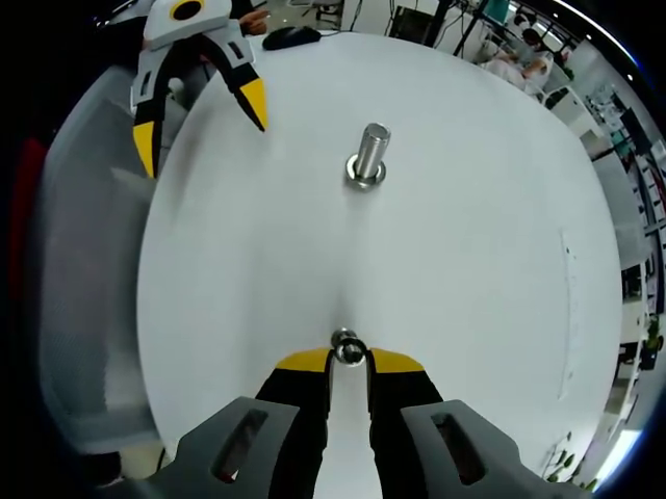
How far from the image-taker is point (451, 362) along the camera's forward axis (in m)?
0.168

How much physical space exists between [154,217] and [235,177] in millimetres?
106

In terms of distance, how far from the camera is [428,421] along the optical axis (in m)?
0.046

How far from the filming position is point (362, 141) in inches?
5.80

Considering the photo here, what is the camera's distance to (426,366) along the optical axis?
6.53 inches

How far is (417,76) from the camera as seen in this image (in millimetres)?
257

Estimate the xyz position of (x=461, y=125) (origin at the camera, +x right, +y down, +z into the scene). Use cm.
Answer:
(16.9, -18.1, 23.6)

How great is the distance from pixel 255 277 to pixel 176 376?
0.441 feet

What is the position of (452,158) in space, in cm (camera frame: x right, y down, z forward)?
(13.1, -11.2, 21.8)

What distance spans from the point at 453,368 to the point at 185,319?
0.816ft

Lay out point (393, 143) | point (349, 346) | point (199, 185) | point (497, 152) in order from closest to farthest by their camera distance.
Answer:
point (349, 346), point (199, 185), point (393, 143), point (497, 152)

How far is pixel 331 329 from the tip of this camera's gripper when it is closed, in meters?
0.044

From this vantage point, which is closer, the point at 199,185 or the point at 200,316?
the point at 200,316

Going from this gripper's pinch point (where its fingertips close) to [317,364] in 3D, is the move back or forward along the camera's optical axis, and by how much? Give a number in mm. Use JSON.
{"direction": "back", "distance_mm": 40}

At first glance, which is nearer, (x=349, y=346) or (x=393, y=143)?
(x=349, y=346)

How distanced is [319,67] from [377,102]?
0.388 feet

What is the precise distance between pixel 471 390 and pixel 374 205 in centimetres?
21.1

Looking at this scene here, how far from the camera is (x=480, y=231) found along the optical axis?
0.656 feet

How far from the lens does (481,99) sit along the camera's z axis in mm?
267

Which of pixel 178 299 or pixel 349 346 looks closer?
pixel 349 346

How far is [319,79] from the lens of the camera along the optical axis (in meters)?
0.232

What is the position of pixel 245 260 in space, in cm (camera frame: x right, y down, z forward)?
(-8.0, 0.5, 17.3)

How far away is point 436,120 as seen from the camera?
232 mm

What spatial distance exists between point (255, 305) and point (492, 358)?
237 mm

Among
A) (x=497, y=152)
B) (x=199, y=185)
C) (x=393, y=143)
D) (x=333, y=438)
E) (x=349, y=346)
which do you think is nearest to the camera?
(x=349, y=346)

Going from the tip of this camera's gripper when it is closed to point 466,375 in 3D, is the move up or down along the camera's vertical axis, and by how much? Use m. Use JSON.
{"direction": "down", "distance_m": 0.057}

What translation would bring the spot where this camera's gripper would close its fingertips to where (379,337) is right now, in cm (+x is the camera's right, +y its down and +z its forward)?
(2.8, 0.6, 4.3)
